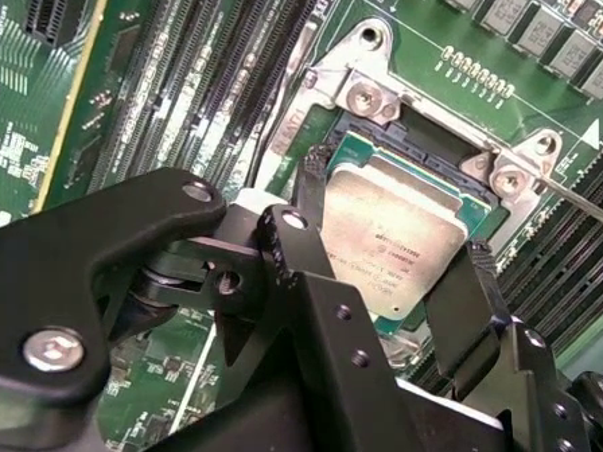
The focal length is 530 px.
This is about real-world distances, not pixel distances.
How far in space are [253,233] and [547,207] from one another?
90mm

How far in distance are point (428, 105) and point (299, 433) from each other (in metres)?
0.094

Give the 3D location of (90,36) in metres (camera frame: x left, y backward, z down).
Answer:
(0.039, -0.104, -0.035)

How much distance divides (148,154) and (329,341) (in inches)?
3.56

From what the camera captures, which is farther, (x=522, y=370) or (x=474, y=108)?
(x=474, y=108)

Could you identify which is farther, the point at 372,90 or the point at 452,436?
the point at 372,90

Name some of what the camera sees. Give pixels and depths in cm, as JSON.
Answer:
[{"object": "cpu", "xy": [395, 250], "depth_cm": 14.6}]

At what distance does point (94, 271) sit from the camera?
7.9cm

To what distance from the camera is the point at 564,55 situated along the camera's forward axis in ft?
0.412

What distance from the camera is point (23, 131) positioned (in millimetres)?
150

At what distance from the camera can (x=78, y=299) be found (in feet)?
0.239

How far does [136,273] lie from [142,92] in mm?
59

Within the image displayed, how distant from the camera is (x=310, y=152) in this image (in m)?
0.141

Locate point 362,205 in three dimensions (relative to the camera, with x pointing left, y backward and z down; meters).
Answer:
(-0.016, -0.140, -0.005)

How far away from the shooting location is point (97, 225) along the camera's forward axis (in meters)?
0.088

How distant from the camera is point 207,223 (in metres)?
0.106

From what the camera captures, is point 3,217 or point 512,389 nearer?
point 512,389

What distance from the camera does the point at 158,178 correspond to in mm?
107
